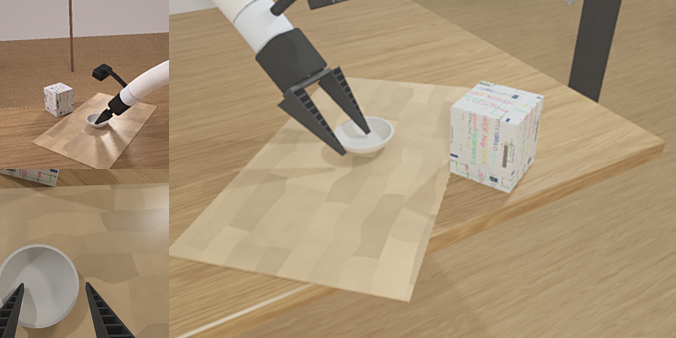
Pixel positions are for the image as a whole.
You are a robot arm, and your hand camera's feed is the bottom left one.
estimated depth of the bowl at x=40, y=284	6.6 in
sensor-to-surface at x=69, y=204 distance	8.3 in
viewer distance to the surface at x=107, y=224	8.6 in
